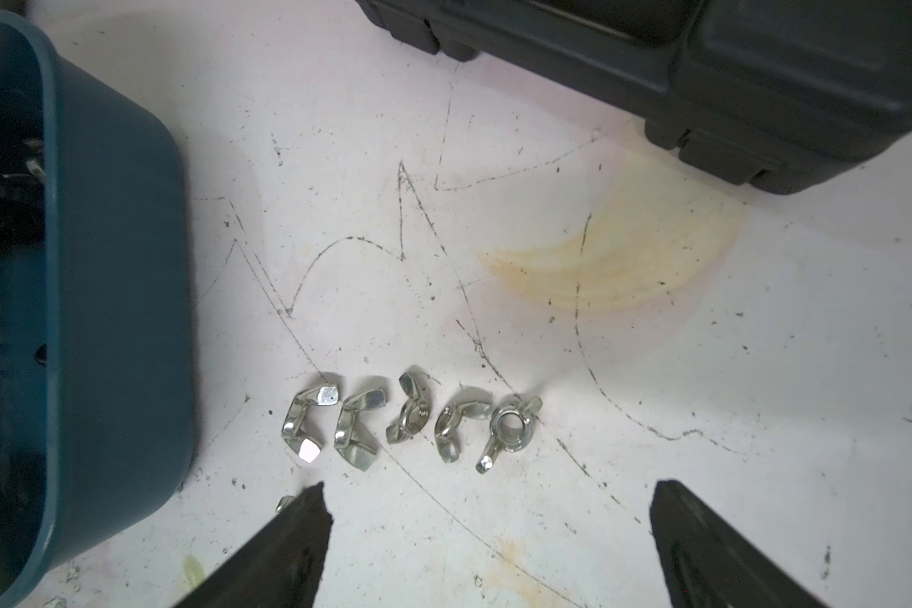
left-right and up-down from the tool axis to the black case at pixel (781,89):
right: 8.6 centimetres / up: 9.5 centimetres
